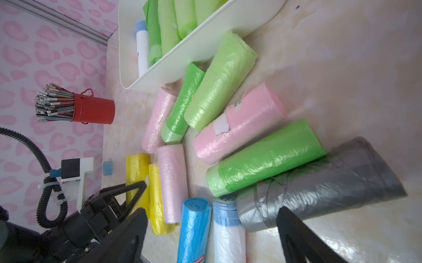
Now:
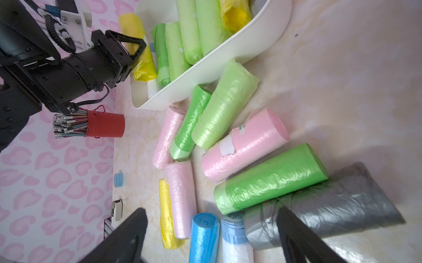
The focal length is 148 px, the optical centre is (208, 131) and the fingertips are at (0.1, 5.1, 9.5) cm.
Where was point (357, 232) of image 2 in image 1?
[356, 207]
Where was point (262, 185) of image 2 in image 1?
[257, 164]
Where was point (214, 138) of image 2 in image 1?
[208, 118]
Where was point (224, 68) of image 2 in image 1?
[220, 41]
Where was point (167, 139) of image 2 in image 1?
[158, 121]
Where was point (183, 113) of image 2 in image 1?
[176, 94]
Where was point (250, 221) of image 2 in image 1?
[243, 201]
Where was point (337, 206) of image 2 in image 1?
[336, 180]
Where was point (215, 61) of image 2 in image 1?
[210, 33]
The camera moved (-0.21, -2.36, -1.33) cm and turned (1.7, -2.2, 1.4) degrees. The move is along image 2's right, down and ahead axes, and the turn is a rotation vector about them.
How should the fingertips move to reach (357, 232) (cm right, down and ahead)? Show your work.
In image 1: (356, 207)
Lens distortion: small, but non-square pixels can throw off triangulation
Estimated depth: about 13.5 cm
Right of the camera: about 13.6 cm
Down from the camera: about 8.6 cm
Offset = (right, down, depth) - fingertips = (13.6, 8.6, 13.5) - (0.1, 5.1, 9.5) = (13.5, 3.5, 4.0) cm
Between the fingers? no
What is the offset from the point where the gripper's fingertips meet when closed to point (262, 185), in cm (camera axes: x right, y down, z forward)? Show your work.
In image 1: (257, 164)
Lens distortion: small
Corrected for the turn = (257, 164) rotated by (-1.7, 2.2, -1.4) degrees = (265, 168)
Parallax in y = 168 - 185 = -17 px
Pixels from centre = 168 - 131 = 37 px
Depth = (focal length * move down - pixels from centre * move ahead) / parallax = (148 * (-2.36) - 37 * (-1.33)) / (-17) = (-349.28 - (-49.21)) / (-17) = -300.07 / (-17) = 17.7 cm
Right of the camera: about 6.4 cm
Down from the camera: about 6.0 cm
Offset = (right, down, depth) - fingertips = (6.4, 6.0, 17.7) - (0.1, 5.1, 9.5) = (6.3, 0.9, 8.2) cm
Between the fingers? no
